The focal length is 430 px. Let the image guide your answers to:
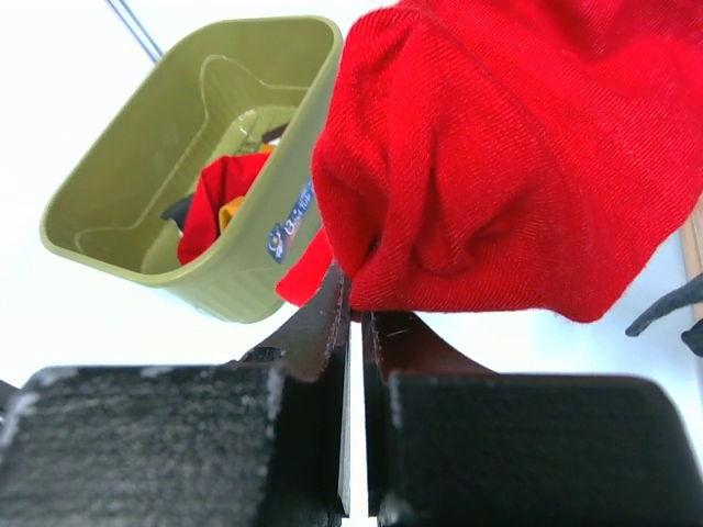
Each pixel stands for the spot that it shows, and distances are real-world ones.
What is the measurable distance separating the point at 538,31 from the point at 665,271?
340 millimetres

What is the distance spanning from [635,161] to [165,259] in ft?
1.68

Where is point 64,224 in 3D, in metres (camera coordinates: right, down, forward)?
(-0.316, -0.034, 0.441)

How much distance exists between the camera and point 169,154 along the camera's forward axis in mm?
537

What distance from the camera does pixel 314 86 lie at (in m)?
0.39

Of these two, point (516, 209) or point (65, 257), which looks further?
point (65, 257)

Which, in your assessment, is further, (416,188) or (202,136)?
(202,136)

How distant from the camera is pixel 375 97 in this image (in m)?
0.09

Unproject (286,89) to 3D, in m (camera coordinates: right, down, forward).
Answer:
(-0.099, -0.221, 0.559)

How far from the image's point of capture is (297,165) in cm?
40.5

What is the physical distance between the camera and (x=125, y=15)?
73.0 centimetres

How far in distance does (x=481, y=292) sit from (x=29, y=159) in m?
0.86

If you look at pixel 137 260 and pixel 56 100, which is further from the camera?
pixel 56 100

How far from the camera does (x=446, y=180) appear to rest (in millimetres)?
90

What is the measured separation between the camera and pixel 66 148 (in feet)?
2.47

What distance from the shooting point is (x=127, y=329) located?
50.2 cm

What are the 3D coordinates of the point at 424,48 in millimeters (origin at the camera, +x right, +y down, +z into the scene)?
(13, -42, 85)

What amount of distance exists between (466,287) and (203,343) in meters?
0.41

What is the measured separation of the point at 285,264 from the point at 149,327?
0.19m

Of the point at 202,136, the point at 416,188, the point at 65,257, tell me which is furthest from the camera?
the point at 202,136

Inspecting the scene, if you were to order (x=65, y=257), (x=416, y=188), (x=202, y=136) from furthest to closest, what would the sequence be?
(x=202, y=136)
(x=65, y=257)
(x=416, y=188)

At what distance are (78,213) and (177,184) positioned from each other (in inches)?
4.95

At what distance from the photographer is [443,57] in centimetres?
8.4
